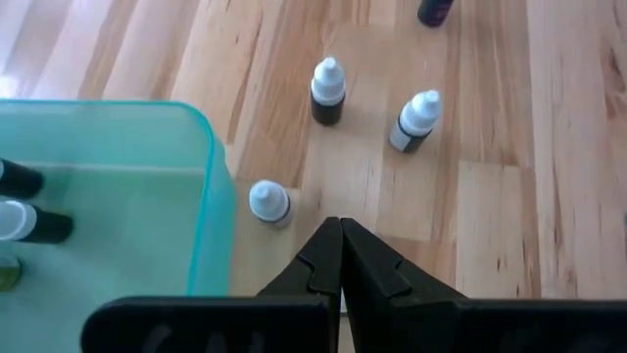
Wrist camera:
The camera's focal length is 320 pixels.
What's the move from fingertips to the dark food coloring bottle at [434, 19], per gripper axis?
(A) left by 0.07 m; down by 0.08 m; forward by 0.13 m (B) right by 0.07 m; up by 0.08 m; forward by 0.13 m (C) left by 0.07 m; up by 0.08 m; forward by 0.13 m (D) right by 0.07 m; down by 0.08 m; forward by 0.13 m
(B) right by 0.07 m; up by 0.08 m; forward by 0.13 m
Is the white-capped bottle at [268, 197] leftward or rightward of the gripper?
(A) left (B) right
(A) left
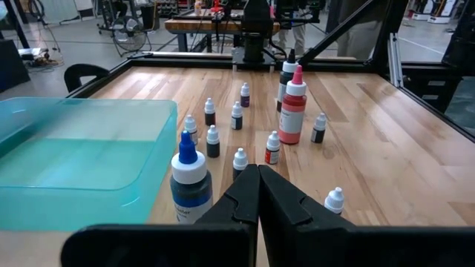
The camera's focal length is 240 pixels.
What's the move from fingertips to the white cap at [335, 199], per gripper axis?
(A) right by 0.08 m; down by 0.08 m; forward by 0.10 m (B) left by 0.08 m; down by 0.08 m; forward by 0.10 m (C) right by 0.08 m; up by 0.08 m; forward by 0.10 m (D) left by 0.08 m; up by 0.08 m; forward by 0.10 m
(A) right by 0.08 m; down by 0.08 m; forward by 0.10 m
Is the blue-capped bottle at [190, 181] leftward or rightward of the gripper?
(A) left (B) right
(A) left
